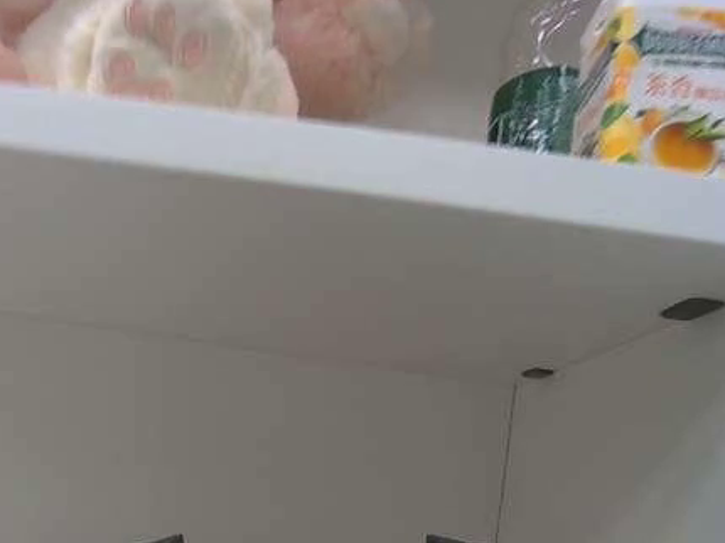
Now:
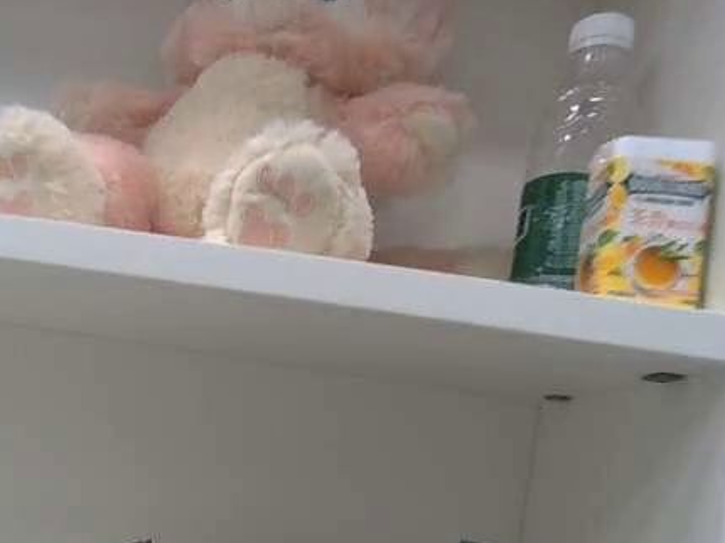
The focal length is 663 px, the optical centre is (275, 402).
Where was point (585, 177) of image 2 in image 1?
[575, 69]
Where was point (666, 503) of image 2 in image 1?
[706, 480]
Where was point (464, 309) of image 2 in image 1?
[420, 181]
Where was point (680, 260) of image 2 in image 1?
[715, 140]
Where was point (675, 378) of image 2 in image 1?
[711, 307]
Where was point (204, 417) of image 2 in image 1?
[111, 406]
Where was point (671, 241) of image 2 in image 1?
[703, 116]
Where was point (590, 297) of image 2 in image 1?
[605, 165]
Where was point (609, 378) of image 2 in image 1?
[613, 323]
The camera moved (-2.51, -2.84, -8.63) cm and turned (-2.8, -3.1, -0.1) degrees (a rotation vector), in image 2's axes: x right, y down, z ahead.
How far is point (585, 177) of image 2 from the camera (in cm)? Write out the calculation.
Same point in image 1: (575, 69)
Lens distortion: small
With the camera's turn undone = (575, 69) rotated by (2.8, 3.1, 0.1) degrees = (629, 18)
Shift in y = 18 − 177 = -159 px
Pixels from centre = 18 − 402 = -384 px
Depth = (focal length × move down − pixels from centre × move ahead) / shift = (663 × (-2.84) − (-384) × (-8.63)) / (-159) = (-1882.92 − 3313.92) / (-159) = -5196.84 / (-159) = 32.7 cm
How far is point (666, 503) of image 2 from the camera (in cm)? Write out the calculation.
Same point in image 1: (706, 480)
Lens distortion: small
With the camera's turn undone = (706, 480) rotated by (2.8, 3.1, 0.1) degrees = (757, 450)
Shift in x = 757 − 666 = 91 px
Pixels from centre = 757 − 275 = 482 px
Depth = (focal length × move right − pixels from centre × move ahead) / shift = (663 × (-2.51) − 482 × (-8.63)) / 91 = (-1664.13 − (-4159.66)) / 91 = 2495.53 / 91 = 27.4 cm
